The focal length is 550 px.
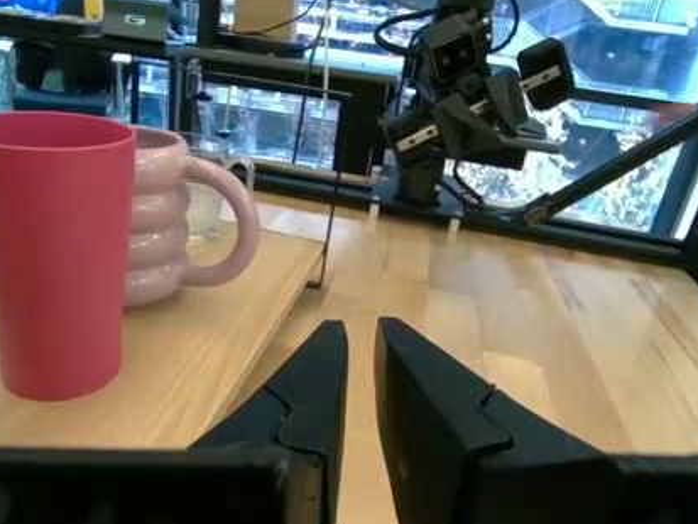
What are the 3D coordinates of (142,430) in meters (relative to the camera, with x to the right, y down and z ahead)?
(-0.100, 0.081, 0.258)

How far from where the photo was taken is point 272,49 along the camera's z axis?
45.58 inches

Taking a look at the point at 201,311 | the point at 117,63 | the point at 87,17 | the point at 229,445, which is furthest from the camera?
the point at 117,63

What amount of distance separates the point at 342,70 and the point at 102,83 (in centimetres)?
156.2

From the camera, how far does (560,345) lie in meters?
0.503

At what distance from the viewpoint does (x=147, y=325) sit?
0.339m

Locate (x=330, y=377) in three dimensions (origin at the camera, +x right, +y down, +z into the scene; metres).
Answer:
(-0.003, 0.017, 0.079)

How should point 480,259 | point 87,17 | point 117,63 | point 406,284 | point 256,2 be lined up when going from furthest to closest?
1. point 117,63
2. point 87,17
3. point 256,2
4. point 480,259
5. point 406,284

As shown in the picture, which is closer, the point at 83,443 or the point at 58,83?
the point at 83,443

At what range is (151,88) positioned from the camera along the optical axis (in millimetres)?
2246

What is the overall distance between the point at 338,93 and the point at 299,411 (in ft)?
3.630

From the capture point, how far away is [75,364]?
256mm

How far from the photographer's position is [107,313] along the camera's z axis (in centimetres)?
26.3

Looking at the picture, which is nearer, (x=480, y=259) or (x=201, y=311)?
(x=201, y=311)

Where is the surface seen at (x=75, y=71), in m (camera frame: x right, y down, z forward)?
(-1.144, -0.793, 2.182)

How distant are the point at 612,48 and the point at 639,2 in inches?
10.22

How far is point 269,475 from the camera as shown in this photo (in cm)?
3.6

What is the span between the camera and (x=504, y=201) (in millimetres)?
809

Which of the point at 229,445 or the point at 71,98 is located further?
the point at 71,98

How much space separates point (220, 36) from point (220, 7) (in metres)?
0.059

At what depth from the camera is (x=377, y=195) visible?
2.540ft

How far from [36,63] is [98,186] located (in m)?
2.400

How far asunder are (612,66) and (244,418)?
12.203 feet
